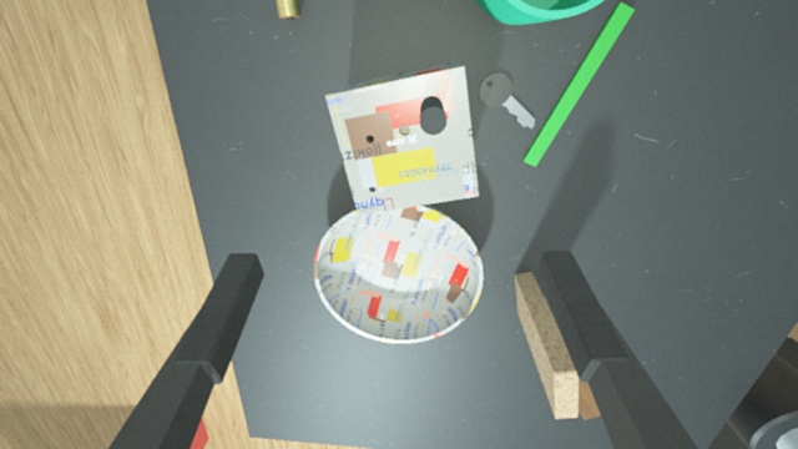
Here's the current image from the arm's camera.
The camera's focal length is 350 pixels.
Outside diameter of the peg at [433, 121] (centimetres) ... 1.2
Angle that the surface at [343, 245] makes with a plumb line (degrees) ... 54
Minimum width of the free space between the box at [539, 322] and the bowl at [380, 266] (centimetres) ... 3.5
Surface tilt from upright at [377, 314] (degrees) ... 45
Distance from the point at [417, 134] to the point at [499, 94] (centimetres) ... 8.5
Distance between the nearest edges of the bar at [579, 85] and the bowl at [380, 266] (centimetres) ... 6.7
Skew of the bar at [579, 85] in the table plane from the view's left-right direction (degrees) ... 67
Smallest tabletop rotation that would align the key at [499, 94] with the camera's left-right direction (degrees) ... 31
